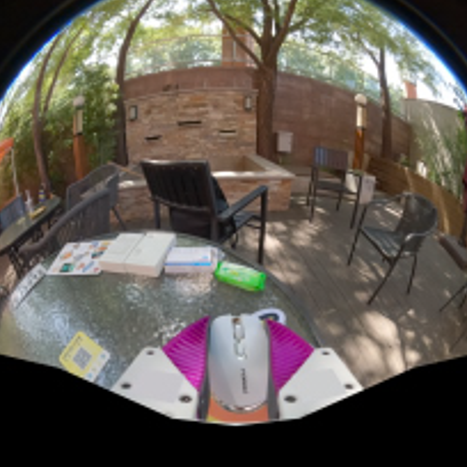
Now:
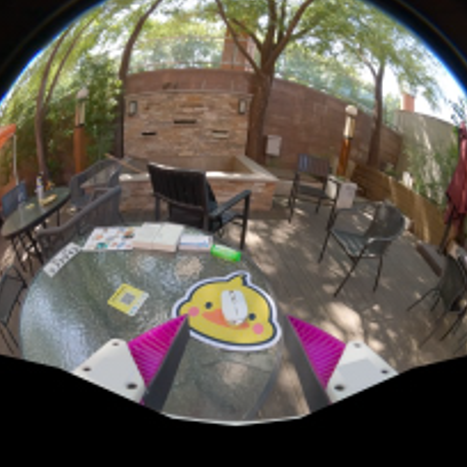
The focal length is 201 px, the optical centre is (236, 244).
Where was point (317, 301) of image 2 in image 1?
[350, 311]
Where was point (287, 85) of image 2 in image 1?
[292, 79]
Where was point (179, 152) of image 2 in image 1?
[186, 155]
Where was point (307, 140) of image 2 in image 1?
[319, 135]
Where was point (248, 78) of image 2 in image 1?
[251, 74]
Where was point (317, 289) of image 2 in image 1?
[349, 298]
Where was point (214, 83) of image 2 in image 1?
[216, 81]
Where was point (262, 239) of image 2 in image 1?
[282, 243]
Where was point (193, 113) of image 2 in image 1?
[197, 113]
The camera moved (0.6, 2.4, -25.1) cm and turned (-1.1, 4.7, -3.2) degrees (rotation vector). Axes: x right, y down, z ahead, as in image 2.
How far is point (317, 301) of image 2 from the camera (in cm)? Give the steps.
Same point in image 1: (350, 311)
Lens distortion: too large to triangulate
Depth by eye ≈ 143.8 cm
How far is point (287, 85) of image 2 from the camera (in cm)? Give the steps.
Same point in image 1: (292, 79)
Lens distortion: too large to triangulate
Depth by eye ≈ 336.1 cm
